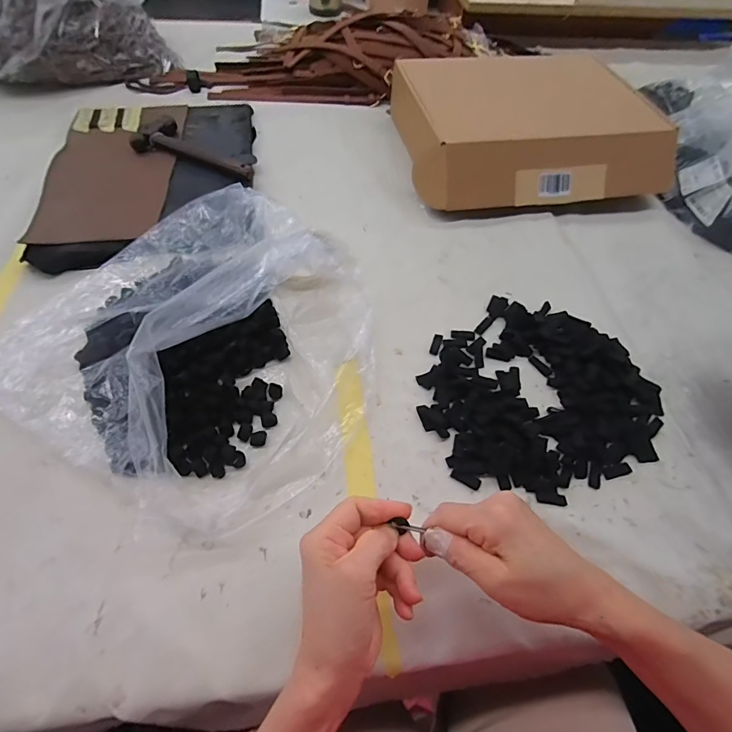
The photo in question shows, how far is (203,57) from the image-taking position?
85.8 centimetres

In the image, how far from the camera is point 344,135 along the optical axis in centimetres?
67.4

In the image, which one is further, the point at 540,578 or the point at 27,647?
the point at 27,647

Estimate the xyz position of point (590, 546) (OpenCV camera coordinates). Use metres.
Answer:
(0.185, 0.149, 0.343)

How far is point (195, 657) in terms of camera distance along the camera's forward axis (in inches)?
11.33

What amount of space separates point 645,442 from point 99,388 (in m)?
0.509

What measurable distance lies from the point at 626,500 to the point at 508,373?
15.4 cm

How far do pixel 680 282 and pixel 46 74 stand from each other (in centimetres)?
106.6

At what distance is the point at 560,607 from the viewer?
0.238m

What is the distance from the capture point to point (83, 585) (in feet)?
1.008

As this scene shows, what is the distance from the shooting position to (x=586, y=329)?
46.9cm

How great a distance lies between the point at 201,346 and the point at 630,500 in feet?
1.398

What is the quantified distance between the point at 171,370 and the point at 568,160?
595 millimetres

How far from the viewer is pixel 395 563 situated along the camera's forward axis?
27.2 centimetres

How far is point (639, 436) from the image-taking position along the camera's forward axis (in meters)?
0.402

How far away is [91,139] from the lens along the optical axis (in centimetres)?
62.9

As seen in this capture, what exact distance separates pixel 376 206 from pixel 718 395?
0.479 m

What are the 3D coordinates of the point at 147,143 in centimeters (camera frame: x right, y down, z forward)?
(-32.1, -32.7, 61.3)

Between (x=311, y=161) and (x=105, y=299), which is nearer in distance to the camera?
(x=105, y=299)

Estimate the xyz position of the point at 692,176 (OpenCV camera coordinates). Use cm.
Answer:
(51.8, -30.1, 66.2)

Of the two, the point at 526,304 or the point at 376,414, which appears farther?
the point at 526,304

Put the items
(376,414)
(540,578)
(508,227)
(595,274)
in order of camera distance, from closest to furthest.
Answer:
1. (540,578)
2. (376,414)
3. (595,274)
4. (508,227)

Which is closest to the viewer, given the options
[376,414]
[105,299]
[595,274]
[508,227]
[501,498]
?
[501,498]
